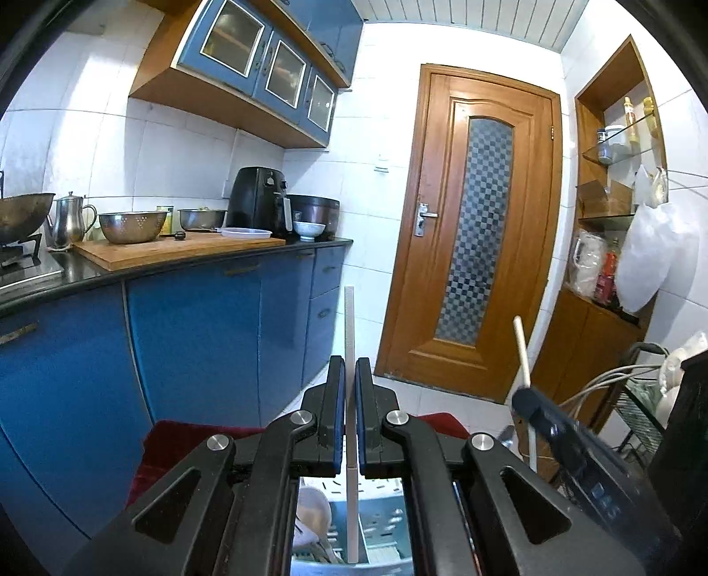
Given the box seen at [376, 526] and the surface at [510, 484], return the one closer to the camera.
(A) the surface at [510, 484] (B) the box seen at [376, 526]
(A) the surface at [510, 484]
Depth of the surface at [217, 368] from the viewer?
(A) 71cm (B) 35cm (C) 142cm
(A) 71cm
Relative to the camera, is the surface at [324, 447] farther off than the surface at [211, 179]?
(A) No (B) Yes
(A) No
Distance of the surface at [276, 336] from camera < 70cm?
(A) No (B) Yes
(A) No
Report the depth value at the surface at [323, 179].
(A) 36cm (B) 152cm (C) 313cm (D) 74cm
(B) 152cm
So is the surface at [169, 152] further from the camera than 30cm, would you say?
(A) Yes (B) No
(A) Yes
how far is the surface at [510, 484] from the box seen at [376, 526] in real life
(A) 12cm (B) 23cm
(B) 23cm
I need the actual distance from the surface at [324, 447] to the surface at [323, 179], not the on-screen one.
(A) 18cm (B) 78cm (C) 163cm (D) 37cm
(C) 163cm
